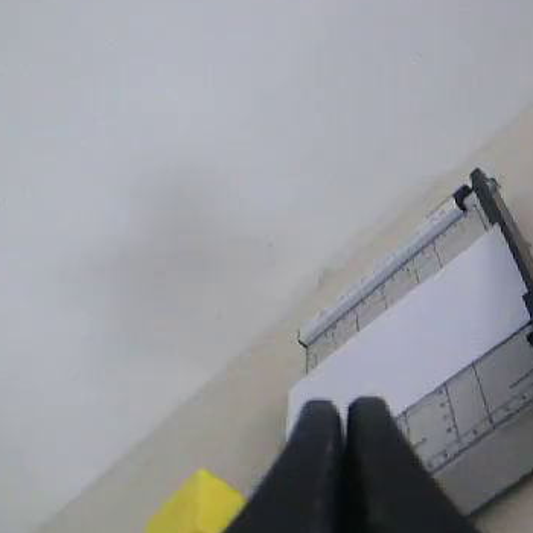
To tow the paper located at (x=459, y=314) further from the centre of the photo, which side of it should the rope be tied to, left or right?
Right.
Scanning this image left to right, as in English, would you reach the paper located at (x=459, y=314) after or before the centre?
After.
